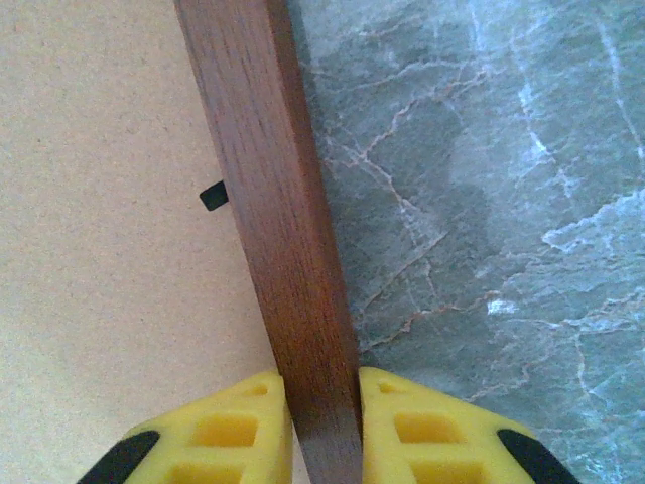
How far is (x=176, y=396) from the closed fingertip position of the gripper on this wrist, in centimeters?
4.8

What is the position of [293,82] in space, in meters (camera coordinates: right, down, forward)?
(-0.006, -0.028, 0.071)

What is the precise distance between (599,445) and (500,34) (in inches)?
3.91

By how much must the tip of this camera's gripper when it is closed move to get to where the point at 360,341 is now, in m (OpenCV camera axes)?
(0.008, -0.010, 0.003)

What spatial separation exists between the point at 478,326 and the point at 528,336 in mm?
12

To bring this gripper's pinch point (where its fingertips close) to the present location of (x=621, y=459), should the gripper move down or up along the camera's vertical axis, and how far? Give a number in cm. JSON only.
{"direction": "down", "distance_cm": 2.0}

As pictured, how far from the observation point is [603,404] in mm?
93

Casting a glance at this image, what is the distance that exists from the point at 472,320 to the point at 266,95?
6.6cm

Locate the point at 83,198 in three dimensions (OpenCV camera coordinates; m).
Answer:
(-0.059, -0.010, 0.094)

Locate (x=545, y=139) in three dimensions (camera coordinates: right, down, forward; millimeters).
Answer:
(42, -19, 75)

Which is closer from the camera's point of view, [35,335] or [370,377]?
[370,377]

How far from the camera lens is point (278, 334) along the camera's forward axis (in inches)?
3.21

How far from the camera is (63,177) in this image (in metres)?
0.093

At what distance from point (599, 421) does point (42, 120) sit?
14.9 centimetres

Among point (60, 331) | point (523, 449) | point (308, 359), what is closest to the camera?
point (523, 449)

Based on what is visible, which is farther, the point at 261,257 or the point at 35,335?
the point at 35,335

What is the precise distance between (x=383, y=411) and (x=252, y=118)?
0.185 ft

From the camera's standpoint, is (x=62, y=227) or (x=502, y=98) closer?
(x=502, y=98)

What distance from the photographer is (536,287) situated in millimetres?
86

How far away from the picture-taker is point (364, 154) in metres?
0.081

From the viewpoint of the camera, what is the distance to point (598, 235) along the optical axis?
0.263ft

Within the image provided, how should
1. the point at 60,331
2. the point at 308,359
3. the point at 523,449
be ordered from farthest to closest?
the point at 60,331
the point at 308,359
the point at 523,449

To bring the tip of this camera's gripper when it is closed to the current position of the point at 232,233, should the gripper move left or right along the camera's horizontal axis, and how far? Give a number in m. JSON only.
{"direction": "left", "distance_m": 0.022}

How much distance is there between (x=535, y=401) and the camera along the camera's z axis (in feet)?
0.314

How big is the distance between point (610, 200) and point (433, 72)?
0.043m

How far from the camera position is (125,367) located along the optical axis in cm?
11.1

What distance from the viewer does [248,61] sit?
6.6cm
